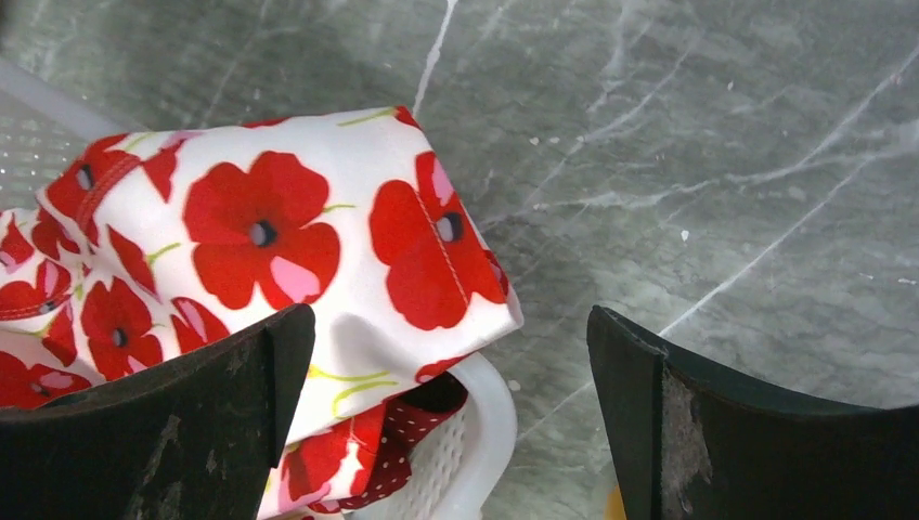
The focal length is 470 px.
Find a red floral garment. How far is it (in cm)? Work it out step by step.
Position in the image: (429, 248)
Opposite edges: (393, 181), (460, 320)
Span in pixels = √((460 - 393)² + (320 - 181)²) = 154 px
Actual span ≈ 5.4 cm
Distance = focal length × actual span / span in pixels = 470 × 5.4 / 154 = 16.5 cm
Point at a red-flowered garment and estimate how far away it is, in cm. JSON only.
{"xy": [199, 228], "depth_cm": 17.5}
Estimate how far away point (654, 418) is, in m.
0.096
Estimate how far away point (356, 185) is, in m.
0.167
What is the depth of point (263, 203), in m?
0.171
